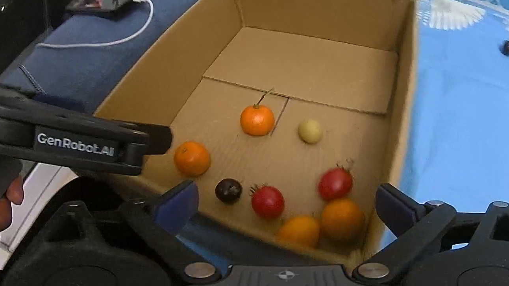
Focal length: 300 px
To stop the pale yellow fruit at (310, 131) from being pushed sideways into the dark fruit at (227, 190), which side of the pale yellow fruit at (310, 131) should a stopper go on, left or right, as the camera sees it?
left
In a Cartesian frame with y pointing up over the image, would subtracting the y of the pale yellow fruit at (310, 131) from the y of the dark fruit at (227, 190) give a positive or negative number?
negative
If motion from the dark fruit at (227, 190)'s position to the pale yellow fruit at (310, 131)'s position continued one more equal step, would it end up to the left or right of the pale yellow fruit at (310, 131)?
right
